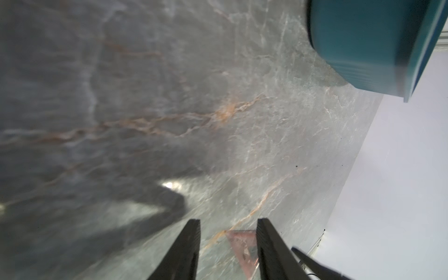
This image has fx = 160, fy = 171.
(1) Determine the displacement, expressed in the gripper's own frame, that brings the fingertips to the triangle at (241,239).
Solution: right 17 millimetres, down 73 millimetres, forward 38 millimetres
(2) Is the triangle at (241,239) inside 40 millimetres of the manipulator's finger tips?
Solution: nope
